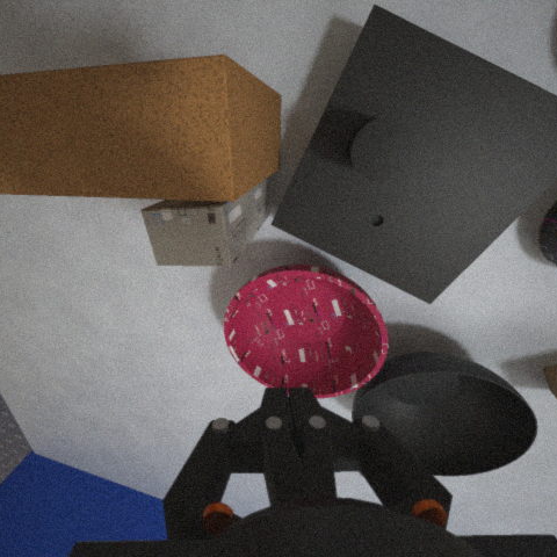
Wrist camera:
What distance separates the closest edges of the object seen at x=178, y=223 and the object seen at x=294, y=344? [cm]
3.6
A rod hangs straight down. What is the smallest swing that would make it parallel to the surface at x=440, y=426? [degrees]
44
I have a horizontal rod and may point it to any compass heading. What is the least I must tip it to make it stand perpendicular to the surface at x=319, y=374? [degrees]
28
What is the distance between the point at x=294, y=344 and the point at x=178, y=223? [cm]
20.9
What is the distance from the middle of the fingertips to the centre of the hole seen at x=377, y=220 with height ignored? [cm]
5.3
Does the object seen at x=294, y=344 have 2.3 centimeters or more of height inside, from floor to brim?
yep
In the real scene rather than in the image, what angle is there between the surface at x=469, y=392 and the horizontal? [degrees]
38
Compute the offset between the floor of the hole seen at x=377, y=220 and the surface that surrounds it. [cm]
0.5
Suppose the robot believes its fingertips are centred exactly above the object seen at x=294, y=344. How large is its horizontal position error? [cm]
8.6
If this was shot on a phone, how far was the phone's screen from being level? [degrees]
30
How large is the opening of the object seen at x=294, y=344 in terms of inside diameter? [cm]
13.9
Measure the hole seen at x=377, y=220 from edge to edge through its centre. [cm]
0.8
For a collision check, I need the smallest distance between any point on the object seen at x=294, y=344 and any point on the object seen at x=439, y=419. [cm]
0.5
